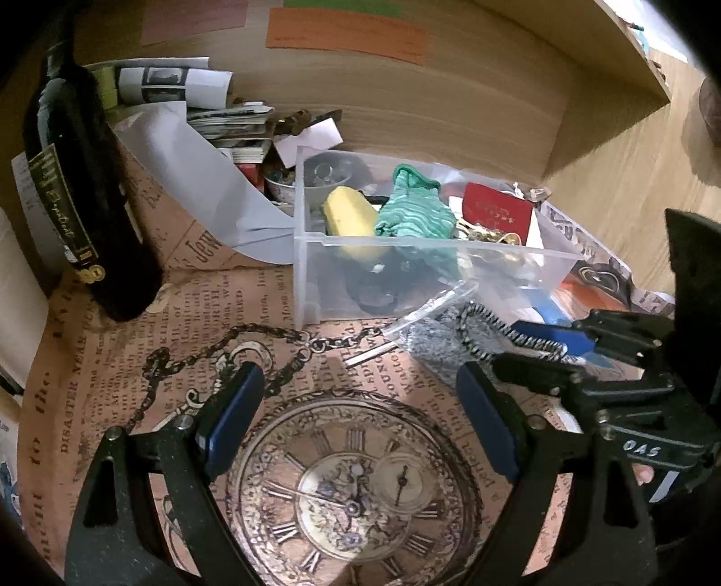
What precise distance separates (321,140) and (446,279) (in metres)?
0.209

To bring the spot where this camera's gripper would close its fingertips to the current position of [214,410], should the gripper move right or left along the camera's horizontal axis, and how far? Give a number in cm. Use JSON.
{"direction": "left", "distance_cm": 4.6}

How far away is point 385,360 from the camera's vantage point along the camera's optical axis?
0.185 m

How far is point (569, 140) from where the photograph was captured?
352mm

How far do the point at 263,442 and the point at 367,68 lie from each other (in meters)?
0.406

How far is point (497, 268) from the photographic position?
7.33 inches

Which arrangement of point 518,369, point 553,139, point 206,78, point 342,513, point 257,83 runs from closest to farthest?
point 342,513 < point 518,369 < point 206,78 < point 257,83 < point 553,139

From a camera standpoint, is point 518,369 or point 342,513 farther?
point 518,369

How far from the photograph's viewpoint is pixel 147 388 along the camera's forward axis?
13.3 centimetres

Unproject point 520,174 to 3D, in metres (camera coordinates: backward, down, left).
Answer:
(-0.438, -0.229, -0.310)

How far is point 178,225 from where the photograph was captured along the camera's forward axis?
171 millimetres

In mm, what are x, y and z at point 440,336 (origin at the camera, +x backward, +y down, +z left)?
(-175, 29, -53)

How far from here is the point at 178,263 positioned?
200 mm

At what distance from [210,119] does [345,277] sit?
0.636 ft

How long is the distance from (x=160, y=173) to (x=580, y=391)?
31.1cm

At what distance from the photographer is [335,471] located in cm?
12.3

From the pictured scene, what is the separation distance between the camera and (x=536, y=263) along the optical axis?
19.1 centimetres

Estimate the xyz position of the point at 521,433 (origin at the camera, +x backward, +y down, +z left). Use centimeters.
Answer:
(-6.4, 4.2, -4.7)

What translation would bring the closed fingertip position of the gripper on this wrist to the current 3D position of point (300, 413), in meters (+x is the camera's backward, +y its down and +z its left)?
(-0.017, 0.036, 0.035)

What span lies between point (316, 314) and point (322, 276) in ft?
0.126

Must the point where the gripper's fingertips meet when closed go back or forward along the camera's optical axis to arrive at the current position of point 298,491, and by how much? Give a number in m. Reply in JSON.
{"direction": "back", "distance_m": 0.020}

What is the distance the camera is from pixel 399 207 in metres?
0.187

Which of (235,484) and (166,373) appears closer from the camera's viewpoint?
(235,484)

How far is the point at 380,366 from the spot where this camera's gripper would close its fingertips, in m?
0.055

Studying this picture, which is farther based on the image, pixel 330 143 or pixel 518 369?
pixel 330 143

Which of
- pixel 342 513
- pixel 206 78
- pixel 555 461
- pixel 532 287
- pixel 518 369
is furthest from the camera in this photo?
pixel 532 287

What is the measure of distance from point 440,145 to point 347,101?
163mm
